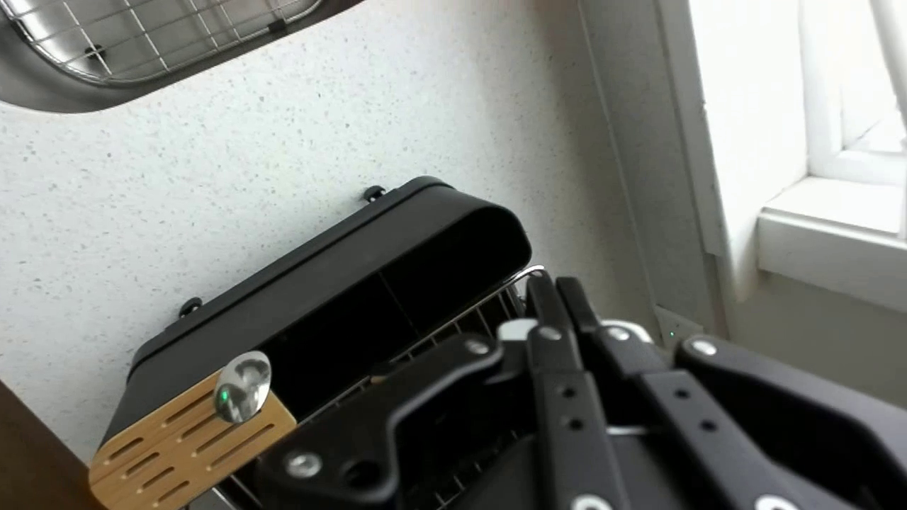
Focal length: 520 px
What's the biggest dimension of the spoon at (244, 385), in cm? Round it.
4 centimetres
How wide is the spoon at (244, 385), so I know how far to open the claw, in cm? Round it.
3 centimetres
From the camera, how far is the holder at (340, 263), in cm? Round it.
37 centimetres
Tell me the distance from the camera to the spoon at (244, 385). Give it in cm. Round it.
29 centimetres
